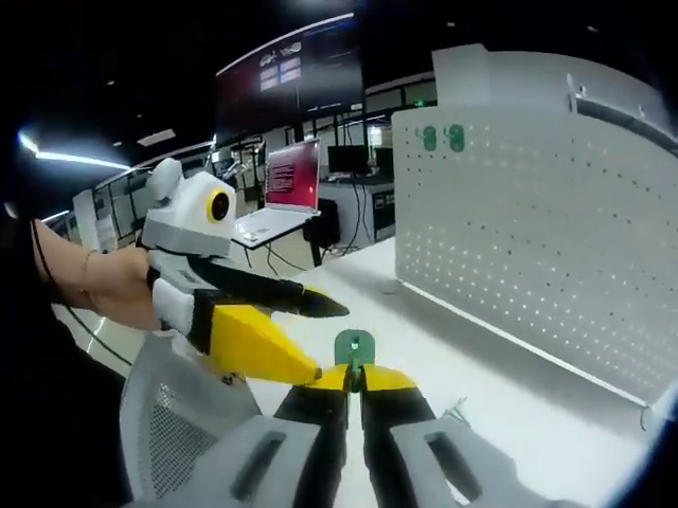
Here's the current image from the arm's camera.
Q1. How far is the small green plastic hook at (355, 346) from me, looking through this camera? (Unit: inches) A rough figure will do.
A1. Around 5 in.

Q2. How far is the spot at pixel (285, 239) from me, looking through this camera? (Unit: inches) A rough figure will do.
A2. Around 126 in.

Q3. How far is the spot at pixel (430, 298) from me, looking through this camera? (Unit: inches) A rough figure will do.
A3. Around 18 in.

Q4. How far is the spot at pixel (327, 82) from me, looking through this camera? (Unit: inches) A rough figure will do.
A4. Around 19 in.

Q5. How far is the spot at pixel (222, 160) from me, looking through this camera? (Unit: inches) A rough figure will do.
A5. Around 172 in.

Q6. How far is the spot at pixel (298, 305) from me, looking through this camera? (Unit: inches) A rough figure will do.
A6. Around 8 in.

